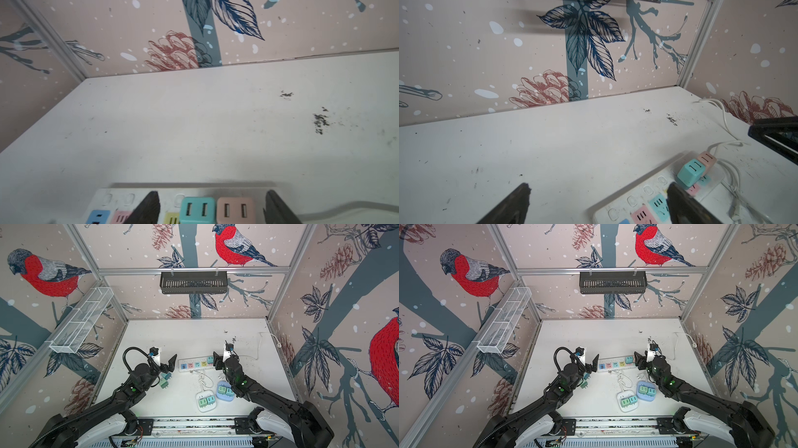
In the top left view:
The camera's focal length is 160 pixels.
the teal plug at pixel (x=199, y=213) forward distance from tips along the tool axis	49 millimetres
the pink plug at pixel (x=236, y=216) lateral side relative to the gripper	right
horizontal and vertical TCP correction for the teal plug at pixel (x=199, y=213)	left by 13 millimetres and down by 94 millimetres
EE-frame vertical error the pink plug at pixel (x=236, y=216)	down by 87 millimetres
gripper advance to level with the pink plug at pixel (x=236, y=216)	42 millimetres
